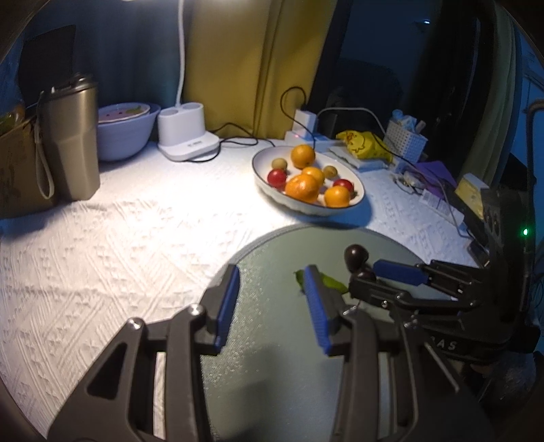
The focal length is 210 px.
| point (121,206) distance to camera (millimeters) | 208 |
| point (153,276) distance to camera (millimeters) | 162 |
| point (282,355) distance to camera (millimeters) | 134 |
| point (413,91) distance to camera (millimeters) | 582 |
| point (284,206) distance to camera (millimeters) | 279 |
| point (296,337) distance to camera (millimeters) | 148 |
